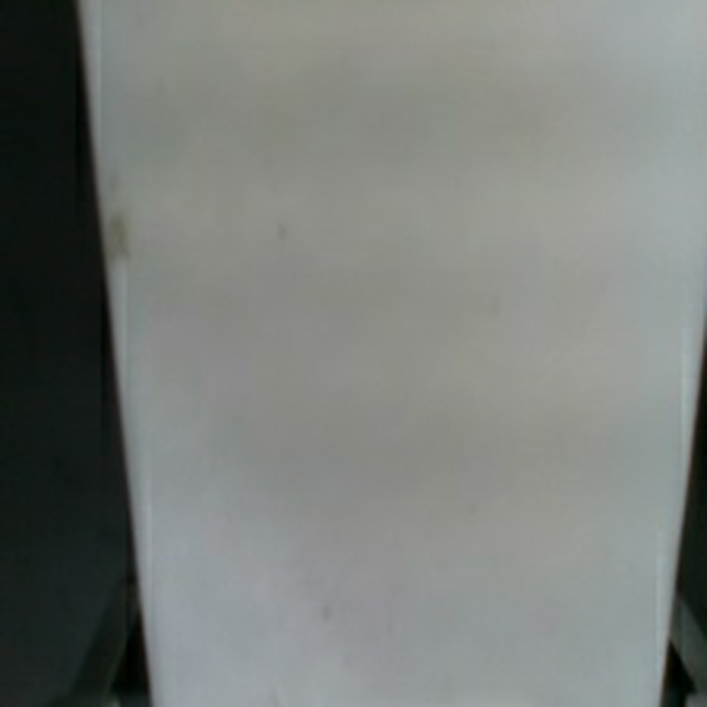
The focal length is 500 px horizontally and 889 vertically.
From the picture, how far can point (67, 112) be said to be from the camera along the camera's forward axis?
7.82 inches

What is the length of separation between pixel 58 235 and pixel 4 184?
23mm

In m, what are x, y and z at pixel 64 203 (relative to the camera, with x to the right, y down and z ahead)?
(-0.120, -0.033, 0.205)

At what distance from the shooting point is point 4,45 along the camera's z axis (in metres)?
0.192

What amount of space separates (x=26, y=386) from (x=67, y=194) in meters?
0.054

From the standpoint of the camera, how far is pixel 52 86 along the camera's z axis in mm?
196

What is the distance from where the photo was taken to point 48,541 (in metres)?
0.232

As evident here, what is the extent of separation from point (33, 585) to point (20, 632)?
0.70 inches

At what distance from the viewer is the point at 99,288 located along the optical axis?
21.3 centimetres

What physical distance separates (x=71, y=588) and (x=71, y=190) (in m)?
0.108

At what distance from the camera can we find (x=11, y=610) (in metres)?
0.238

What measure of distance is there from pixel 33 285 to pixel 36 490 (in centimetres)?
5.5

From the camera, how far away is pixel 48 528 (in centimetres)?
23.1

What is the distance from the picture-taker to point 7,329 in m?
0.213

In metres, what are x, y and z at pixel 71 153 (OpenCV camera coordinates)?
(-0.116, -0.044, 0.202)

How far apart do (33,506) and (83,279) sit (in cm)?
6.8

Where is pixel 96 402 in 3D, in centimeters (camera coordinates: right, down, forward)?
(-11.6, 1.4, 22.2)

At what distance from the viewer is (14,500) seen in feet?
0.747
